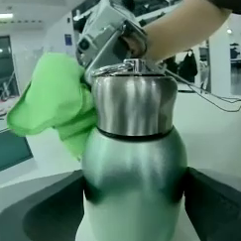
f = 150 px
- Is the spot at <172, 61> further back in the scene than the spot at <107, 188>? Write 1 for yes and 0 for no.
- 1
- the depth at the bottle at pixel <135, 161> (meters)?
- 0.089 m
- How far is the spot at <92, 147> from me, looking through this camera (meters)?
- 0.096 m
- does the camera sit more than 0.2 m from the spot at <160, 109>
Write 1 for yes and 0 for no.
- 0
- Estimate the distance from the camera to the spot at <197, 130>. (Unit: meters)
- 0.289 m
